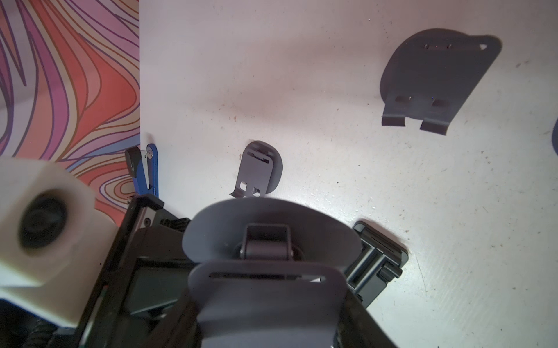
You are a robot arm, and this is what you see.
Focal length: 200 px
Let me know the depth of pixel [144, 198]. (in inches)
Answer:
6.0
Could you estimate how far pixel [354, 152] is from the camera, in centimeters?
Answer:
26.5
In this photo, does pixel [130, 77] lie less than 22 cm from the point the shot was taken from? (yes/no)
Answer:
no
